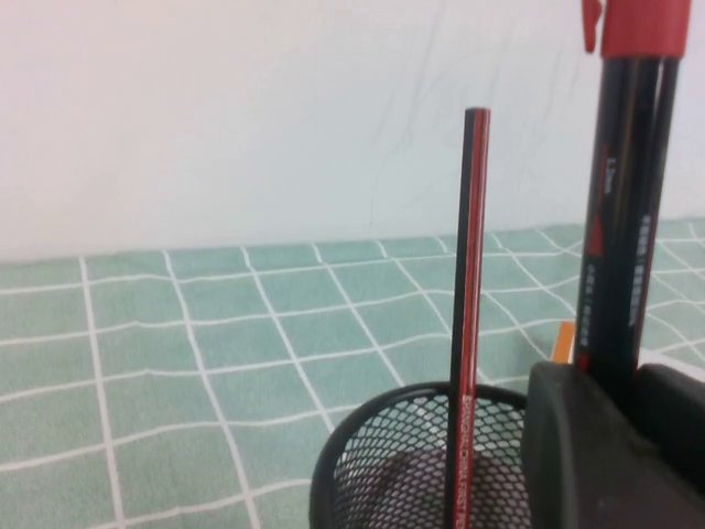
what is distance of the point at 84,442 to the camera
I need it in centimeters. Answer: 33.5 centimeters or so.
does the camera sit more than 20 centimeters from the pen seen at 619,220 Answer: No.
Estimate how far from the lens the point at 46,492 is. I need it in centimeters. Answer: 30.6 centimeters or so.
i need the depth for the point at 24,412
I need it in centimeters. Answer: 34.7 centimeters or so.
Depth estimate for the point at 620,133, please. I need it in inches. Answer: Estimated at 3.7 inches.
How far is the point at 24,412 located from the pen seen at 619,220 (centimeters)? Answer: Roughly 33.4 centimeters in a straight line.
